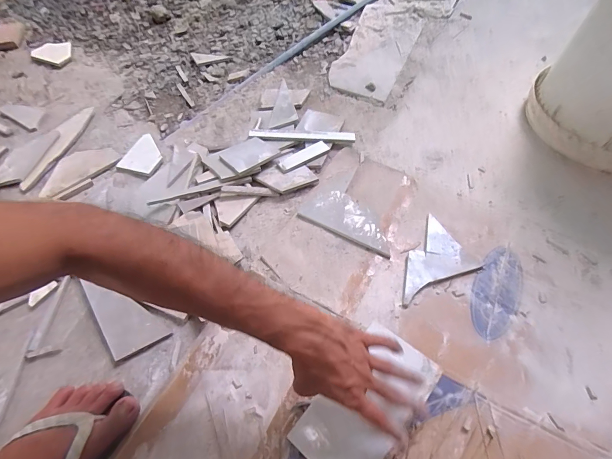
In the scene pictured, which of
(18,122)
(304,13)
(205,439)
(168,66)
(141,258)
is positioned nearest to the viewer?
(141,258)

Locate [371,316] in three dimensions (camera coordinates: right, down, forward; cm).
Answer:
(10.3, 13.6, 54.6)

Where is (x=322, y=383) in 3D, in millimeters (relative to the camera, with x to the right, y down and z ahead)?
(18, 169, 383)

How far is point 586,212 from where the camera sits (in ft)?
2.176

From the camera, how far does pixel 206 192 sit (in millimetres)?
676

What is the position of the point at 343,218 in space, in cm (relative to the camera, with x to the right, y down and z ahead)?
(7.1, -2.1, 65.5)

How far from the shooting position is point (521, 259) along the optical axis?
0.603 meters

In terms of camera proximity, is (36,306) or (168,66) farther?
(168,66)

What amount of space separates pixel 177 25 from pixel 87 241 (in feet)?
3.596

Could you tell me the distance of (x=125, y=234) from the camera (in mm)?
309

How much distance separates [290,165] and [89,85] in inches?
25.63

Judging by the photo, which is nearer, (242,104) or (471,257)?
(471,257)

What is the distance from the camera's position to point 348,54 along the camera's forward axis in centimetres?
96.0

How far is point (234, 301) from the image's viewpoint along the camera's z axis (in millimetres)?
343

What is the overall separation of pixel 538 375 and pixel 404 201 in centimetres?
35.0

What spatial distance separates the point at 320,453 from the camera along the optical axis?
17.34 inches

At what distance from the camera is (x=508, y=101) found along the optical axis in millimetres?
836

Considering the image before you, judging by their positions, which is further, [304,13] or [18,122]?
[304,13]

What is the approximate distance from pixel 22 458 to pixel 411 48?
1156mm

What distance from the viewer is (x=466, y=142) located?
77.4cm

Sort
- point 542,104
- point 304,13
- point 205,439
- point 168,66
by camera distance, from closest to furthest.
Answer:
point 205,439, point 542,104, point 168,66, point 304,13

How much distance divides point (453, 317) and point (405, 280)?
0.092 m

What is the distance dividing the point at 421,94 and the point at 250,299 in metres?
0.747
